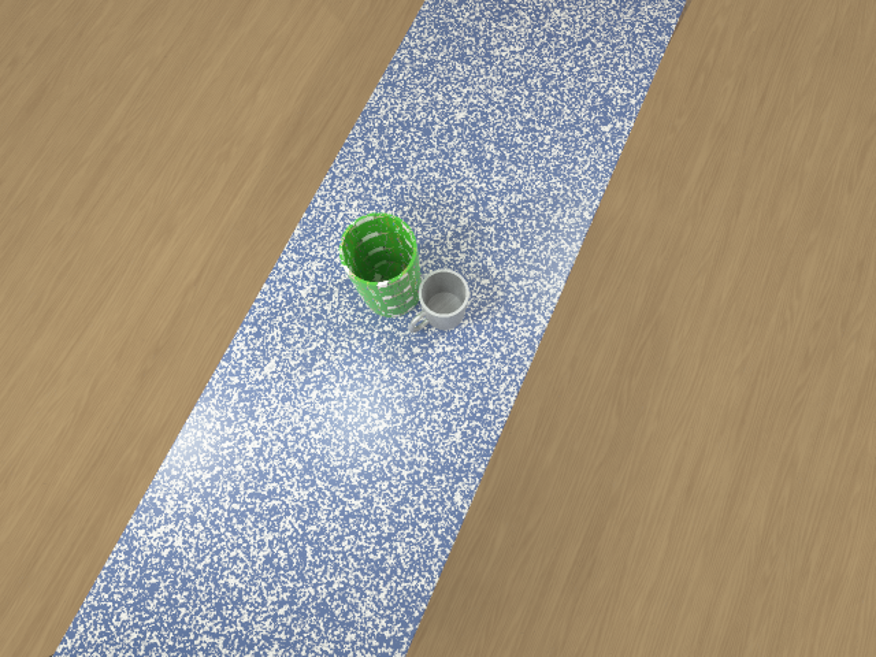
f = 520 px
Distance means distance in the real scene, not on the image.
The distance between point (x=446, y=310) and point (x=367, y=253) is 0.18 meters.
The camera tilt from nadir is 14 deg.
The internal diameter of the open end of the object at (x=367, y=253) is 0.11 meters.
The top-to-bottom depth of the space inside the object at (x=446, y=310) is 0.10 meters.
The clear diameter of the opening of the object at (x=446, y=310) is 0.08 meters.
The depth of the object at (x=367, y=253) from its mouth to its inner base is 0.20 meters.
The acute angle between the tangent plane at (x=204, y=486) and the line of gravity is 90 deg.
